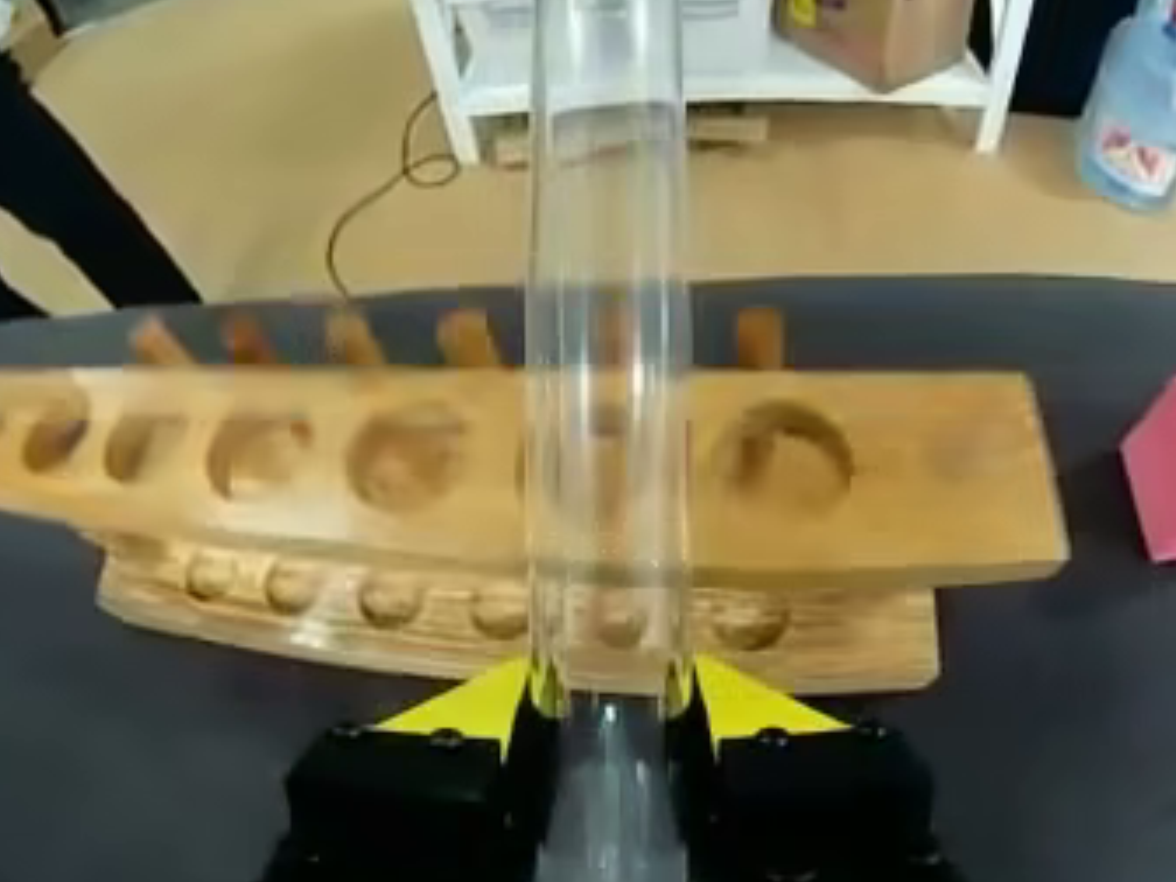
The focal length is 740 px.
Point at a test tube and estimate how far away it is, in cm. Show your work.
Position in the image: (607, 299)
Edge pixels: (530, 558), (687, 558)
Span in the image = 687 - 530 = 157 px
True span ≈ 2.1 cm
Depth = focal length × true span / span in the image = 740 × 2.1 / 157 = 9.9 cm
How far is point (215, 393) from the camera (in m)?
0.130
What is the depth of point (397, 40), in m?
1.953
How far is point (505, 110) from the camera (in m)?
1.419
